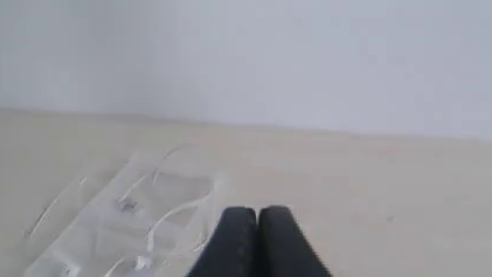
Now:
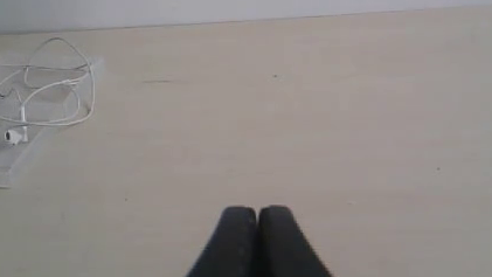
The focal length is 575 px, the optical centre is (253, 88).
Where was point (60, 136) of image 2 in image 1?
[180, 267]
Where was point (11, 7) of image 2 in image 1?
[147, 106]
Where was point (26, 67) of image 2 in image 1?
[155, 174]
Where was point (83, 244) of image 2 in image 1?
out of view
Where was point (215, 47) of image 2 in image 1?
[333, 176]
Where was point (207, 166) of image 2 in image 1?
out of view
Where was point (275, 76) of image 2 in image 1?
[391, 226]
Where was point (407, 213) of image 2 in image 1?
out of view
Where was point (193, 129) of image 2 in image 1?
out of view
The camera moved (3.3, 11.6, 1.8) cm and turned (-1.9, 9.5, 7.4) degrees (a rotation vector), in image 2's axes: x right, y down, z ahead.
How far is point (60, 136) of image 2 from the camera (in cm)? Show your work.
Match in image 1: (180, 267)
Lens distortion: small
Without the rotation = (180, 267) rotated by (1.9, -9.5, -7.4) degrees = (105, 266)
Shift in y = 266 - 136 = 130 px
Pixels from centre = 266 - 88 = 178 px
Depth = (focal length × move down - pixels from centre × move ahead) / shift = (575 × 11.6 - 178 × 1.8) / 130 = (6670 - 320.4) / 130 = 6349.6 / 130 = 48.8 cm
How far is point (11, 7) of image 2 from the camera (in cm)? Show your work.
Match in image 1: (147, 106)
Lens distortion: small
Without the rotation = (147, 106) rotated by (1.9, -9.5, -7.4) degrees = (47, 108)
Shift in y = 108 - 7 = 101 px
Pixels from centre = 108 - 88 = 20 px
Depth = (focal length × move down - pixels from centre × move ahead) / shift = (575 × 11.6 - 20 × 1.8) / 101 = (6670 - 36) / 101 = 6634 / 101 = 65.7 cm
